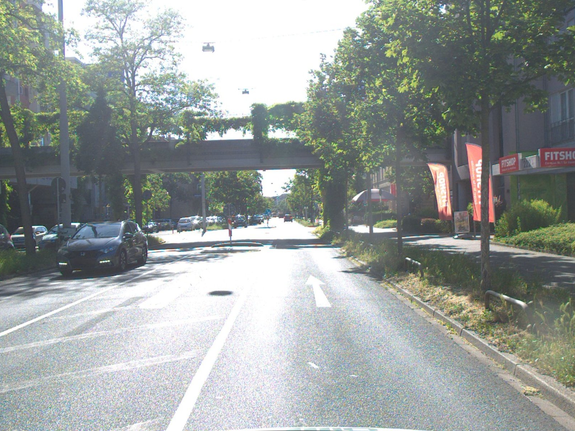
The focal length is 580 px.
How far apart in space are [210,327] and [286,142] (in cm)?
3071

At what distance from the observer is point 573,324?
18.6 feet

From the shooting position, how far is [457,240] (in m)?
23.4

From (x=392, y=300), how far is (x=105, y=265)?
9.52 m

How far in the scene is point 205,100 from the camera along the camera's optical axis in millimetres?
35834

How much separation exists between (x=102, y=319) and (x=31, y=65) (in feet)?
32.4

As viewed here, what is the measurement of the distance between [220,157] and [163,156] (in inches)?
148

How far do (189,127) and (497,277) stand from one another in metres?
31.7

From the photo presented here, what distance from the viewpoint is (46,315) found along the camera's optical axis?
936cm

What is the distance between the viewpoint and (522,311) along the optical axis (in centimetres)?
692

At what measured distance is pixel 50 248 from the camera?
79.6ft

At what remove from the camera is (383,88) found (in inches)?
585

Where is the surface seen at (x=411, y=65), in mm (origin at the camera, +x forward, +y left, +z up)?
(8827, -1901, 2182)

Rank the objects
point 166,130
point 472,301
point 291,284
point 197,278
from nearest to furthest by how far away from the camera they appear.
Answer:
point 472,301, point 291,284, point 197,278, point 166,130

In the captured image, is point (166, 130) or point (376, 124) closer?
point (376, 124)

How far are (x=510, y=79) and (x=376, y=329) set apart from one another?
451 centimetres

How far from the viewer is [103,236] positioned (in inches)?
780

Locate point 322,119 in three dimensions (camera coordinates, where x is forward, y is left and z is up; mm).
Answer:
(21746, -1332, 3436)

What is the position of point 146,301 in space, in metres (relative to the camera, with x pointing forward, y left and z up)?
(10.39, 2.50, -1.46)

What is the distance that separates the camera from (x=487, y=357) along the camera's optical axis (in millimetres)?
6207

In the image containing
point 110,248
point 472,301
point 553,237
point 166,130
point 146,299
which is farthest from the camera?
point 166,130

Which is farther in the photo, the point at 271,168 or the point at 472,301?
the point at 271,168

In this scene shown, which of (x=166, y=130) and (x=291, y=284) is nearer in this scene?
(x=291, y=284)
